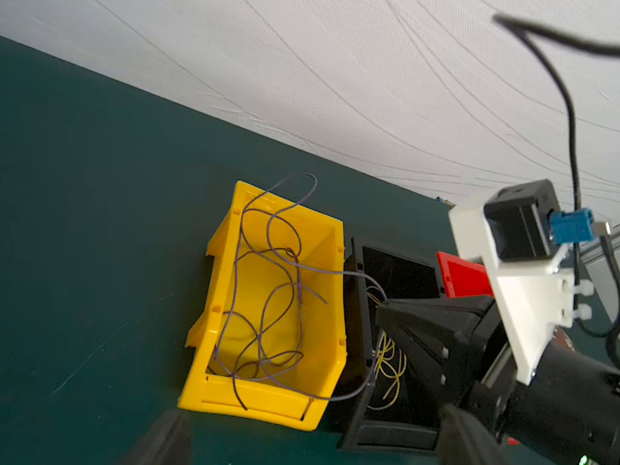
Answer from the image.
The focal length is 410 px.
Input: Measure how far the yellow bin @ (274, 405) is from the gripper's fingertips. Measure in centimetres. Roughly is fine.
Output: 26
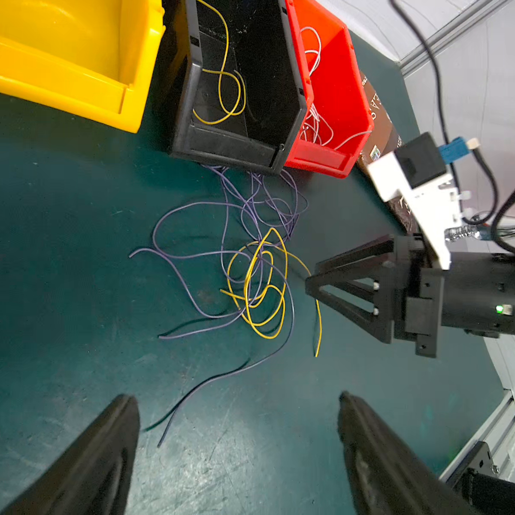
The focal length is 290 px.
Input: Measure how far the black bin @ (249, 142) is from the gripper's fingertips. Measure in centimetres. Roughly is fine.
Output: 22
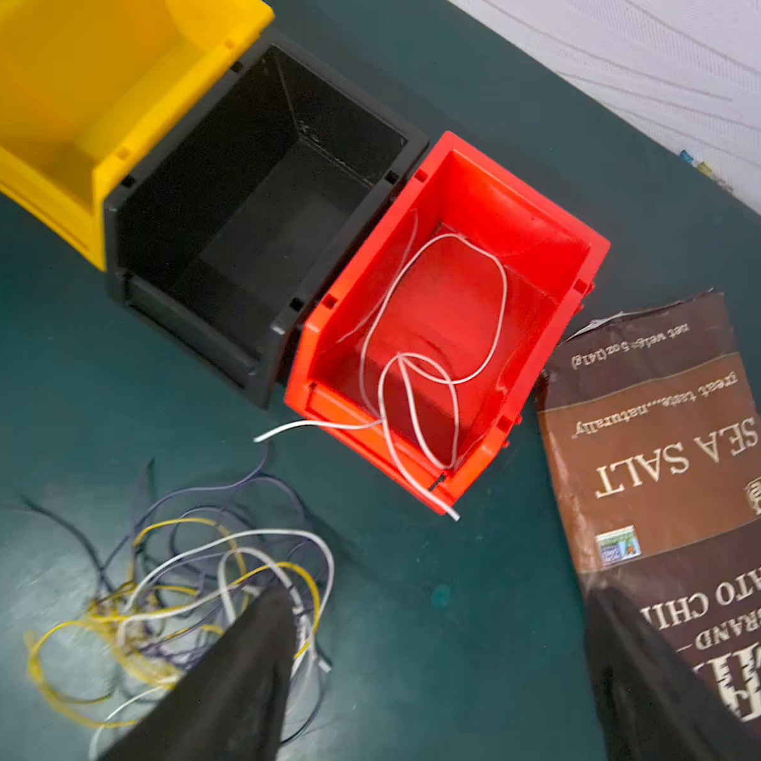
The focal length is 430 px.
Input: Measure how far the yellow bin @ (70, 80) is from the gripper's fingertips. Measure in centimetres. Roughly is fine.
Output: 39
